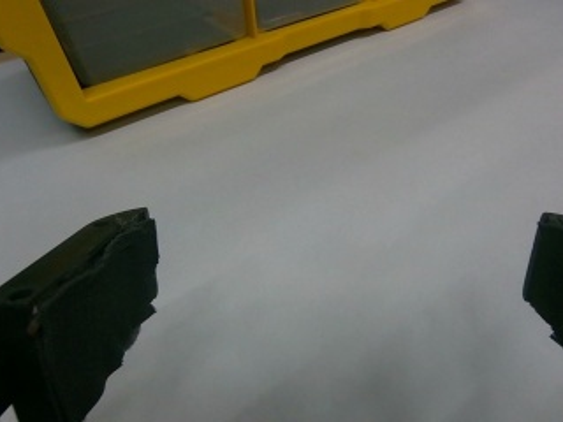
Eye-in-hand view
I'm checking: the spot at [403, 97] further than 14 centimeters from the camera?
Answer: Yes.
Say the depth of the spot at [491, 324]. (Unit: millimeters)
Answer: It's about 131 millimeters away.
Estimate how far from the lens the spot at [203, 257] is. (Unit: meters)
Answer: 0.164 meters or so.
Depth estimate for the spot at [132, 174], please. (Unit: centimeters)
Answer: Roughly 20.9 centimeters.
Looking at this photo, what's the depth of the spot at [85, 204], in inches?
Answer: The camera is 7.6 inches from the spot at [85, 204].
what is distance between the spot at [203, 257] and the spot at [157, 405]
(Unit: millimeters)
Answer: Roughly 59 millimeters.
